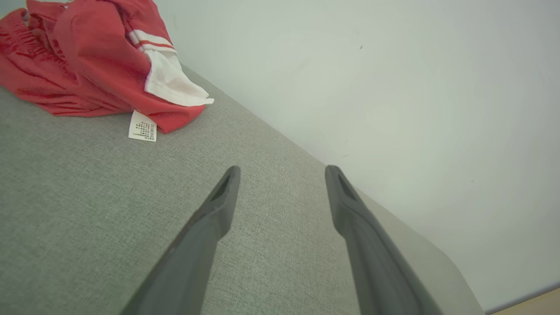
Input: Estimate depth: the spot at pixel <70, 149>.
Output: Approx. 179 mm
Input: Could you work out the distance between the spot at pixel <376, 68> and the spot at pixel <253, 246>?
Output: Approx. 529 mm
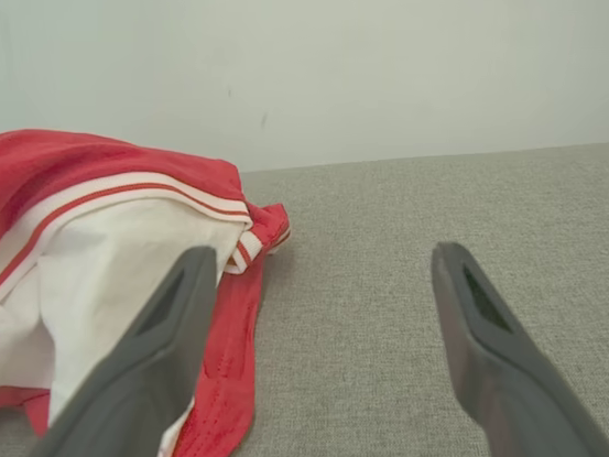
Input: Estimate depth: the spot at pixel <456, 100>.
Output: Approx. 581 mm
Input: Could you work out the distance between the spot at pixel <156, 11> and the spot at pixel <465, 340>?
Output: Approx. 584 mm
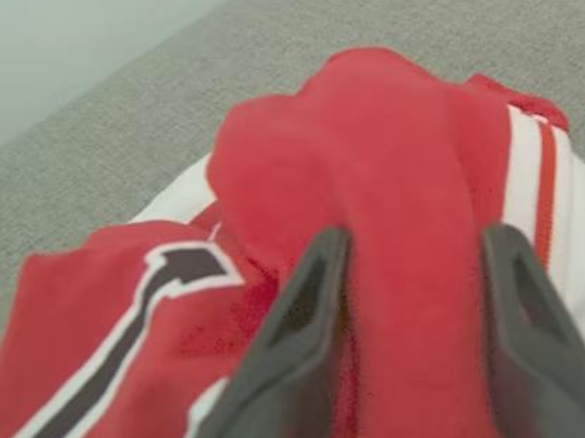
Input: Estimate depth: the spot at pixel <48, 10>.
Output: Approx. 456 mm
Input: Could you work out the distance between the spot at pixel <64, 40> and the spot at pixel <144, 107>?
Output: Approx. 196 mm
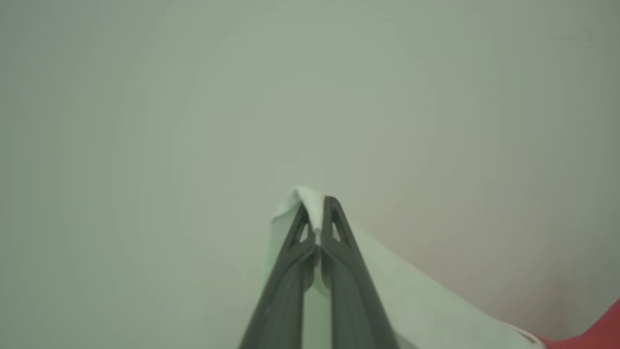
Input: Estimate depth: the spot at pixel <465, 30>.
Output: Approx. 370 mm
Input: Could you work out the distance between the spot at pixel <146, 85> and the spot at pixel <490, 146>?
Output: Approx. 367 mm
